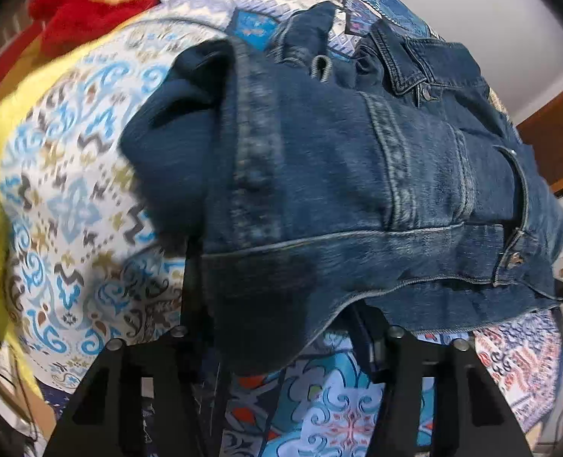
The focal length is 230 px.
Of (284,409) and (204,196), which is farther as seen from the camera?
(284,409)

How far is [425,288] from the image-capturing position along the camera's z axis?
0.432 feet

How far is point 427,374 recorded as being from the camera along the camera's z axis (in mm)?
58

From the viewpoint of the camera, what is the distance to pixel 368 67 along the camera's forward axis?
19.5cm

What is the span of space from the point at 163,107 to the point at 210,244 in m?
0.047

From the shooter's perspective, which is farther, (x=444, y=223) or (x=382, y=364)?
(x=444, y=223)

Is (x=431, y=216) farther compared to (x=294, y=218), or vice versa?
(x=431, y=216)

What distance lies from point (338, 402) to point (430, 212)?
0.462ft

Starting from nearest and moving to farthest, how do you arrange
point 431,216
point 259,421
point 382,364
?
point 382,364
point 431,216
point 259,421

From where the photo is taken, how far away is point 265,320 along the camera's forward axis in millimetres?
73

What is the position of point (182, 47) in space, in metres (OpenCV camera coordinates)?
(-0.056, -0.101, 0.092)

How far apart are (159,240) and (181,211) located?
0.028 meters

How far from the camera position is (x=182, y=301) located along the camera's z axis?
0.387ft

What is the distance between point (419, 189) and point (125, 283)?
130 millimetres

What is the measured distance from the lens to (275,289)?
0.227 ft

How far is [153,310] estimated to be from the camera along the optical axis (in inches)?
4.11

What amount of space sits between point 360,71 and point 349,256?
22.6cm

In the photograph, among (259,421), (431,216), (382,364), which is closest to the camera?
(382,364)

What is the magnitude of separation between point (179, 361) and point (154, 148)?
0.232 feet

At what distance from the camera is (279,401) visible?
0.384 ft

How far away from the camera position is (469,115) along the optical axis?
0.197m

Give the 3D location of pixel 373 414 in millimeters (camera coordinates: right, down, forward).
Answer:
(70, 146, 127)

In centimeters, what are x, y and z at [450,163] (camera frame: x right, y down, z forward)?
(8.7, -3.4, 9.4)
